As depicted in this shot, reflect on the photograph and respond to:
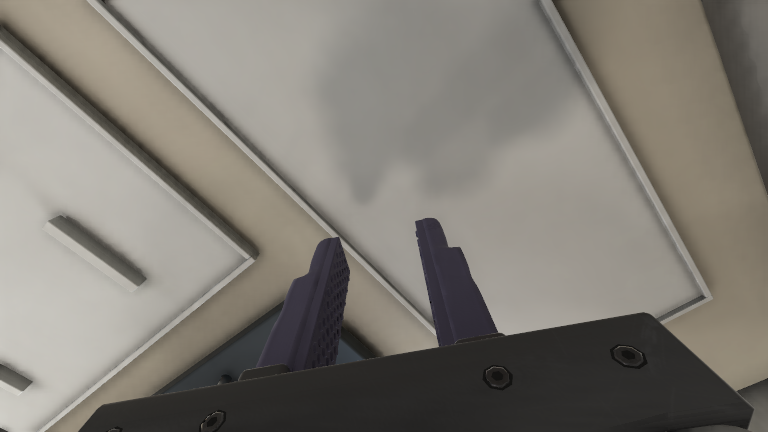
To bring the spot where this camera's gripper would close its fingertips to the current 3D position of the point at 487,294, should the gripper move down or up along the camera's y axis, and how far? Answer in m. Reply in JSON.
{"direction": "down", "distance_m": 0.038}

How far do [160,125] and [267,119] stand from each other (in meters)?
0.061

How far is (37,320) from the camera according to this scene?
0.231 meters

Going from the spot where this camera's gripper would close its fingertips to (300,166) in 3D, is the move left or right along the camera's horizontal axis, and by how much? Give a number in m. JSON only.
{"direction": "left", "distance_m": 0.046}

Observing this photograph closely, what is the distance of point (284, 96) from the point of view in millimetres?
169

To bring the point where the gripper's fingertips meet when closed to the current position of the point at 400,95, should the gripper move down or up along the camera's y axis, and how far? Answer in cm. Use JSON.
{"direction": "up", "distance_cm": 7.6}

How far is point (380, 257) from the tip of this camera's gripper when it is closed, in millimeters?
58

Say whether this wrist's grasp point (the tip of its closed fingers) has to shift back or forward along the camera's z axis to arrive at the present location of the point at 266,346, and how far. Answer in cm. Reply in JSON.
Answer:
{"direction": "back", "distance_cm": 5.9}

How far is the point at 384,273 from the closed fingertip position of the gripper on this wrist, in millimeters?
66

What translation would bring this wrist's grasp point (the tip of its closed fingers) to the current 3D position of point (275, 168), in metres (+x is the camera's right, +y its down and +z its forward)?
(-0.060, -0.041, 0.033)

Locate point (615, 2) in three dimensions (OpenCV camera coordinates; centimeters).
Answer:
(11.0, -10.1, 15.6)

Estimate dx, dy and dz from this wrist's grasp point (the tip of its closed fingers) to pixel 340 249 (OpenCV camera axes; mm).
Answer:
(-18, 1, -5)

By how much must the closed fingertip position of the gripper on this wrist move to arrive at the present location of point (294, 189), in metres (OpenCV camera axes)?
(-0.050, -0.029, 0.036)

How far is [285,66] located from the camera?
163mm

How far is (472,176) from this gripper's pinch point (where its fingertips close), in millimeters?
72

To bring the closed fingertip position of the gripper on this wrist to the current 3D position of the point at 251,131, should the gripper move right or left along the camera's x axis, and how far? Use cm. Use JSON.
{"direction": "left", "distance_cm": 7.0}

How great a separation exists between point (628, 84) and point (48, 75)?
295 mm

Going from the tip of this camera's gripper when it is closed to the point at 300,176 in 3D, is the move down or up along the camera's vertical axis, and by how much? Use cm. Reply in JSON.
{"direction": "up", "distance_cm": 3.7}

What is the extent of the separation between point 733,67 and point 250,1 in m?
0.259

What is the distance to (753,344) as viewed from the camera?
0.808ft
